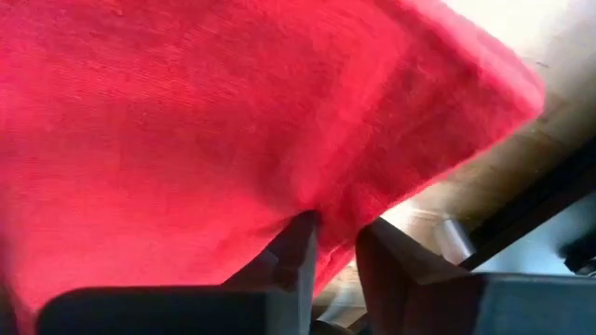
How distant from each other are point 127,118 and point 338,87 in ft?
0.194

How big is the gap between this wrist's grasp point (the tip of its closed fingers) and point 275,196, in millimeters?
22

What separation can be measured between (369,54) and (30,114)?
0.292 ft

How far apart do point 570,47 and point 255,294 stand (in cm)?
9.4

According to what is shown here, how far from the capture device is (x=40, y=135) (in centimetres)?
8.3

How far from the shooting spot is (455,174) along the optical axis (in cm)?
10.1

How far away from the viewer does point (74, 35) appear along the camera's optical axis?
0.216 feet

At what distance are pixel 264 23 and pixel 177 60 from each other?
0.93 inches

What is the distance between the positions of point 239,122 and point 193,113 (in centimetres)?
1.3

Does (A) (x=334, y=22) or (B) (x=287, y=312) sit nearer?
(B) (x=287, y=312)

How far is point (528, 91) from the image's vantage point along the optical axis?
3.05 inches

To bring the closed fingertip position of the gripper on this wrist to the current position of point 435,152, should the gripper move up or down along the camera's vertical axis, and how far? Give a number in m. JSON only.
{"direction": "up", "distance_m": 0.023}

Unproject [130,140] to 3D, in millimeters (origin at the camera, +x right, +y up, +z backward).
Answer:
(-51, 8, -88)

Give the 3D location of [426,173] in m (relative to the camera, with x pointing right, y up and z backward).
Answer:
(0.037, -0.002, -0.090)

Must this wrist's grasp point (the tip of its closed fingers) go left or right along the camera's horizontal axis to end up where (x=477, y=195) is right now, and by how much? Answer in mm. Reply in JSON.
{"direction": "right", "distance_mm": 54}

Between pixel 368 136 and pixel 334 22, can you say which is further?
pixel 368 136

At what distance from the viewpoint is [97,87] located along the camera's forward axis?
0.250 feet

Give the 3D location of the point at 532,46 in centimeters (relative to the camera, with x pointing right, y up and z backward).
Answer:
(5.6, 3.0, -7.3)

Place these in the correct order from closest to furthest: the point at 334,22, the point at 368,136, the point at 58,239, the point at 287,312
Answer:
the point at 287,312 < the point at 334,22 < the point at 368,136 < the point at 58,239

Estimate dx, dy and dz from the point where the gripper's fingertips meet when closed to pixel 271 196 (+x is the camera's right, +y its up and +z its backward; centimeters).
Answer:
(-2.2, 0.8, -0.1)

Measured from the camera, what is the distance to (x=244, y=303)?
0.035 meters

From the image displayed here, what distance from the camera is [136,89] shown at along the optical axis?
0.255ft

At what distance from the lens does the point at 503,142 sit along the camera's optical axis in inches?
3.70

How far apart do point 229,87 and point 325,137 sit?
3.2cm

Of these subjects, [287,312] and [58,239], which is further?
[58,239]

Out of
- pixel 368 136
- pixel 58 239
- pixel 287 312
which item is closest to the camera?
pixel 287 312

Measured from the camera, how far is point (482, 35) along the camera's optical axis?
0.232 feet
